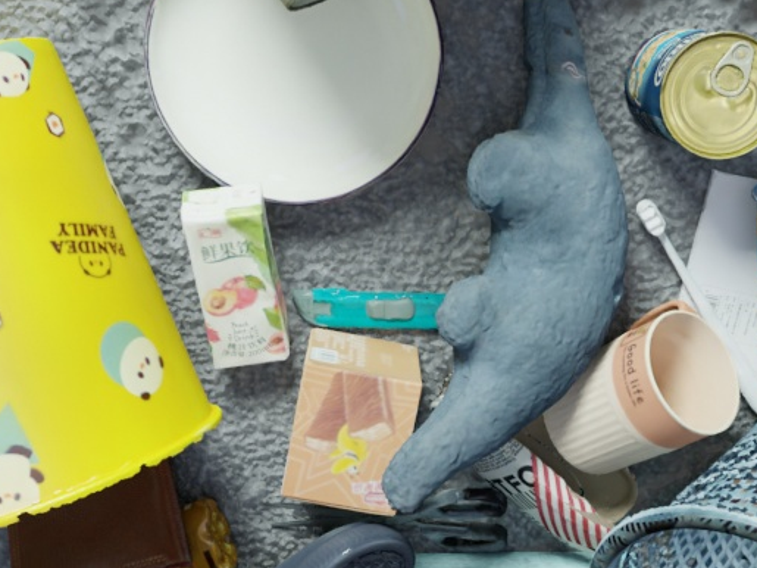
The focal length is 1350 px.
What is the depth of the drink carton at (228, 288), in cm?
88.6
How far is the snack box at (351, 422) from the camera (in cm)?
90.5
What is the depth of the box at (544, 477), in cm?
93.8
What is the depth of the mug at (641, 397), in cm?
89.8
